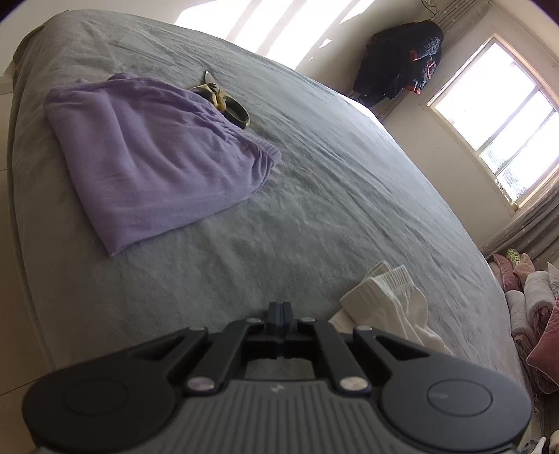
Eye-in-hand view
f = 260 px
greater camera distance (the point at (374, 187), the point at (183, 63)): the point at (374, 187)
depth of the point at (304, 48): 60.7 inches
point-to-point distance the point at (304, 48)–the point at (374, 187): 68.6 inches
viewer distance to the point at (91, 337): 3.6 inches
